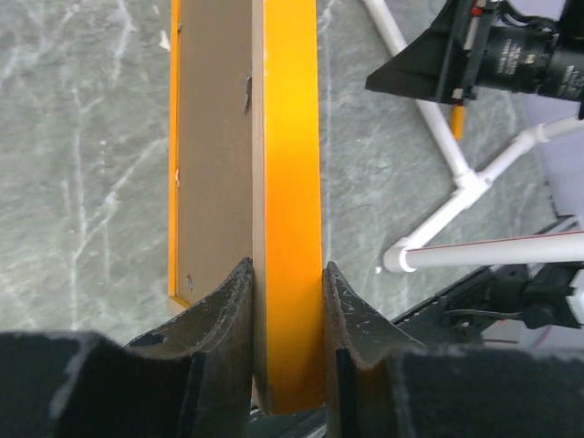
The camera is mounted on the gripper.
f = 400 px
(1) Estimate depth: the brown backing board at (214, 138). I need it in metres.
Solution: Around 0.207 m
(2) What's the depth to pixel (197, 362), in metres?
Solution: Around 0.061 m
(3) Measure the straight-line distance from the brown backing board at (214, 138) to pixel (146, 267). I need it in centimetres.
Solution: Around 25.5 cm
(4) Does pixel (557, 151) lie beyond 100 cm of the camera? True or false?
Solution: False
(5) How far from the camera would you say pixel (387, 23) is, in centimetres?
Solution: Around 56.3 cm
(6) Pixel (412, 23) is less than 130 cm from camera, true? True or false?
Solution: True
